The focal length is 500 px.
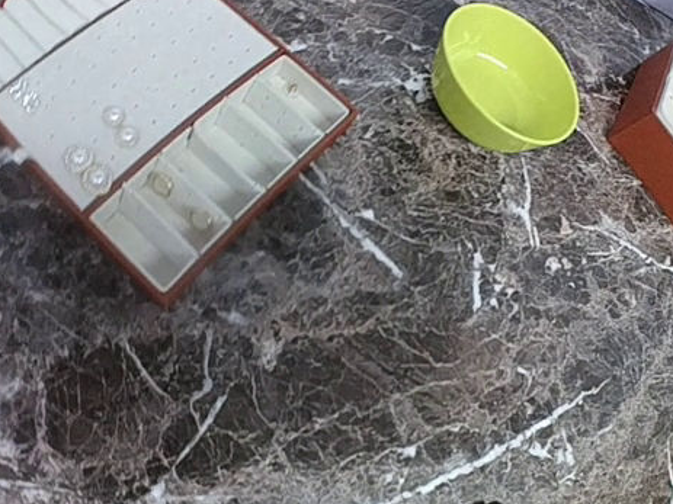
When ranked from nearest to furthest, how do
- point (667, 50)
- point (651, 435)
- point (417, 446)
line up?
point (417, 446) < point (651, 435) < point (667, 50)

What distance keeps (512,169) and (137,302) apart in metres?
0.27

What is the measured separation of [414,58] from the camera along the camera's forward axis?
1.126ft

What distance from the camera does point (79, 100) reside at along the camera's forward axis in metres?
0.23

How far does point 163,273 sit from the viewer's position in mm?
226

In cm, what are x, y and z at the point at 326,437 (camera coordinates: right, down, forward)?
(-0.6, 9.8, 25.1)

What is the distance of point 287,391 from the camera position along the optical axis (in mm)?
251

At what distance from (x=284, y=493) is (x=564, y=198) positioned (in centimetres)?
28.9

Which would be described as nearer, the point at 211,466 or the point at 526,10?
the point at 211,466

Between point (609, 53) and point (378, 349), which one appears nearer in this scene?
point (378, 349)

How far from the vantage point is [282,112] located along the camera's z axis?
0.883 ft

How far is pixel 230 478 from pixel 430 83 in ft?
0.94

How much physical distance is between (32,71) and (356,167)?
0.20 meters

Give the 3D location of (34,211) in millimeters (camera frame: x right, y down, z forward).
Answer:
(-161, -22, 232)

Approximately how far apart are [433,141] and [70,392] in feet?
0.88

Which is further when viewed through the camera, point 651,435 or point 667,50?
point 667,50

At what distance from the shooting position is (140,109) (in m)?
0.24

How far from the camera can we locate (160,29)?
25.9 cm

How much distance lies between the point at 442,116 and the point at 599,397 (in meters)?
0.23

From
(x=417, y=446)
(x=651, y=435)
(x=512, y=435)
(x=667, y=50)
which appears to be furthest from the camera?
(x=667, y=50)

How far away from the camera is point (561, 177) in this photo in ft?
1.18

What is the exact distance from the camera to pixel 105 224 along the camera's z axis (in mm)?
222

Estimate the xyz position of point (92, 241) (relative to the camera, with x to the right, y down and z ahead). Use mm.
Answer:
(-127, -6, 239)
